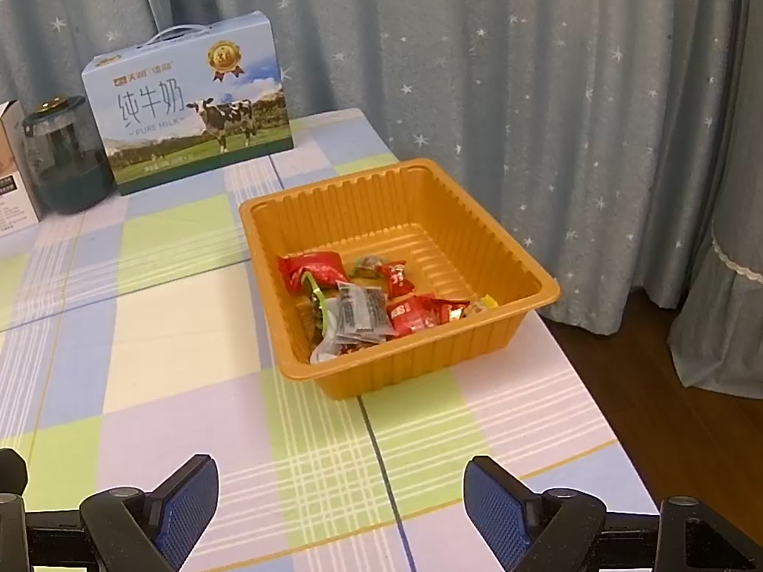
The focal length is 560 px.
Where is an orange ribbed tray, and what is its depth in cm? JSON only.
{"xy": [520, 264], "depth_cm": 42.8}
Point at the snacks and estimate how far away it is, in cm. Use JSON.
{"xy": [368, 302], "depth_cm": 47.3}
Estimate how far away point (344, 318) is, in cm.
45.6
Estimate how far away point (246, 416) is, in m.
0.434
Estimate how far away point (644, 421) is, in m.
1.247
